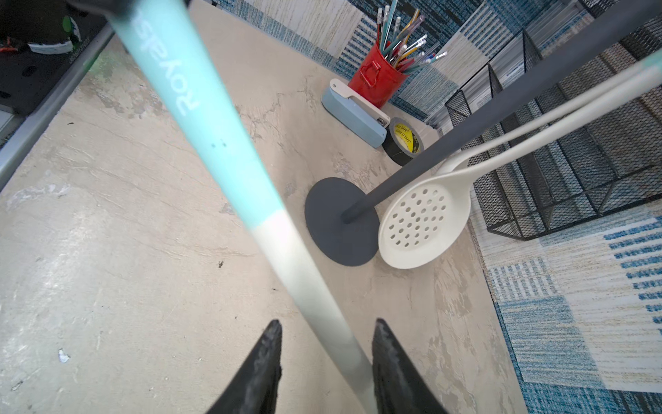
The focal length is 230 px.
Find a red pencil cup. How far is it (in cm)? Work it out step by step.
Pixel: (375, 82)
Endpoints: (361, 63), (397, 89)
Size in pixels = sqrt((397 - 361)**2 + (89 - 63)**2) = 44 px
True size ~ 8.5 cm
Distance from the camera = focal length * true size / size in pixels = 230 * 8.5 / 44 = 44.4 cm
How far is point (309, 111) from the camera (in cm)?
44.2
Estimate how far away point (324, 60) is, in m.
0.604
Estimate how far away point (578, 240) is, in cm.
42.3
